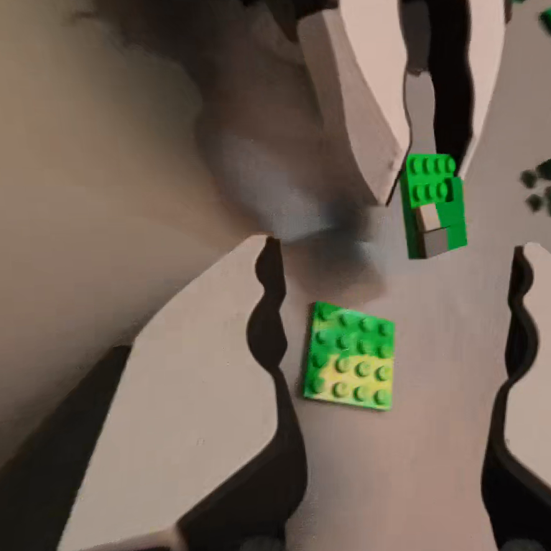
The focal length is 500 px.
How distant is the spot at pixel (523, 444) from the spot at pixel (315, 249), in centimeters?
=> 11.8
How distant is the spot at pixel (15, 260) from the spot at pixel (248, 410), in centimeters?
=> 8.8
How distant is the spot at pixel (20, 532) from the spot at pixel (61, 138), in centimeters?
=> 11.4
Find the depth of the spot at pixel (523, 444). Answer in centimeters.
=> 6.6
